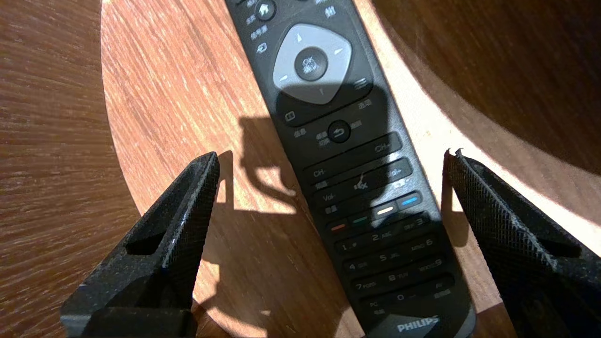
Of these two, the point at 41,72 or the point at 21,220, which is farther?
the point at 41,72

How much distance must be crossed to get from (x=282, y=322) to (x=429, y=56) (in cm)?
14.6

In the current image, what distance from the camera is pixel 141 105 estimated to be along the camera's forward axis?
0.16m

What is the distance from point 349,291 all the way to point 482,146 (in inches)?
3.35

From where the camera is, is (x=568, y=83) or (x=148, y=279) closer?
(x=148, y=279)

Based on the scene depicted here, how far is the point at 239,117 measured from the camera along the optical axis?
15.0 centimetres

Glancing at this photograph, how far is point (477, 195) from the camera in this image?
97 mm

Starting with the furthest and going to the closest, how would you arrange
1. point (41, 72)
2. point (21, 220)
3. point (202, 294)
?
point (202, 294) → point (41, 72) → point (21, 220)

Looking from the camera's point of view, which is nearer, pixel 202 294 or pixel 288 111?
pixel 288 111

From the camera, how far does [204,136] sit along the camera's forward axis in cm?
15.4

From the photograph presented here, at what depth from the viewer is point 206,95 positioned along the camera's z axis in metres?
0.15

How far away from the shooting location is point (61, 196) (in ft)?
0.42

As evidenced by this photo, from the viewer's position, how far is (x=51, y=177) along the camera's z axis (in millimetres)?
127

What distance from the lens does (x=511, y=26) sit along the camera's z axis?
0.403ft

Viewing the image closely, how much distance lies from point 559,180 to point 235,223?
0.479 ft

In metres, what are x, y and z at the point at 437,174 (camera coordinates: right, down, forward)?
(0.060, 0.002, 0.133)

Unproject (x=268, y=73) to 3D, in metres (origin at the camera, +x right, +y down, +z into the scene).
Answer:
(-0.014, -0.042, 0.132)

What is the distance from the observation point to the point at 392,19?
0.13 m

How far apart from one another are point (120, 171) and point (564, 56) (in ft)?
0.69

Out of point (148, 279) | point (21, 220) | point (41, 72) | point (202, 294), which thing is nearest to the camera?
point (148, 279)

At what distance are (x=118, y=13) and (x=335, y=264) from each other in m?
0.17

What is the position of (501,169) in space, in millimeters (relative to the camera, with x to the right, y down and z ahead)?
(86, -1, 128)

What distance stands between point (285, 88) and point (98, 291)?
9.8 centimetres
